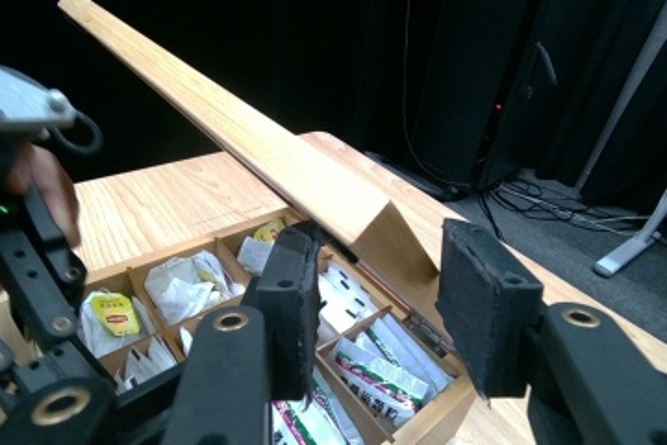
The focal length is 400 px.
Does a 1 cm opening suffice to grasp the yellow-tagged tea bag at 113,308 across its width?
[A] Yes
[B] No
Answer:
[B]
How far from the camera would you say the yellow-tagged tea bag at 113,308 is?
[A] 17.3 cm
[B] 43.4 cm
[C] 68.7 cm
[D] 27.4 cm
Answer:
[D]
